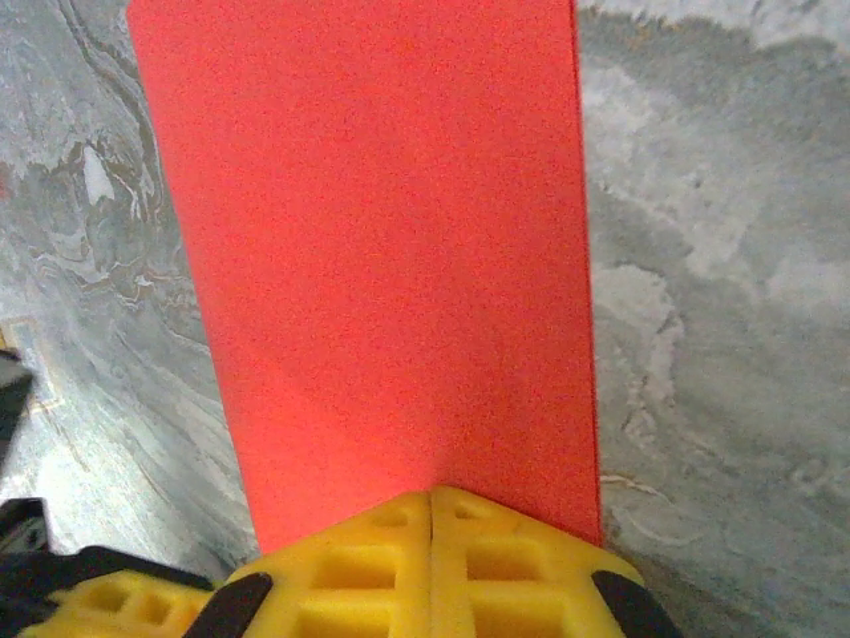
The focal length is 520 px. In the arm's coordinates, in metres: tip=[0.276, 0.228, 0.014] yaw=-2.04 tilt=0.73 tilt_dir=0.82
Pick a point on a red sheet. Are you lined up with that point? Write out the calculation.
Red sheet: pixel (373, 158)
Where the gripper would land if lowered straight down: (439, 511)
Offset right in the image: about -0.010 m
Offset up in the image: about 0.062 m
Image right, in the arm's axes = (cos(yaw), sin(yaw)) = (cos(-2.04), sin(-2.04)) = (-0.452, -0.892)
Image up, in the arm's axes = (-sin(yaw), cos(yaw)) = (0.892, -0.452)
Move = offset right * image right + offset up * image up = -0.010 * (-0.452, -0.892) + 0.062 * (0.892, -0.452) = (0.060, -0.019) m
Target = tip + move = (0.276, 0.228) + (0.060, -0.019) = (0.336, 0.209) m
Length of the move = sqrt(0.060^2 + (-0.019)^2) = 0.063 m
Lined up (within 0.02 m)? 0.063 >= 0.02, so no
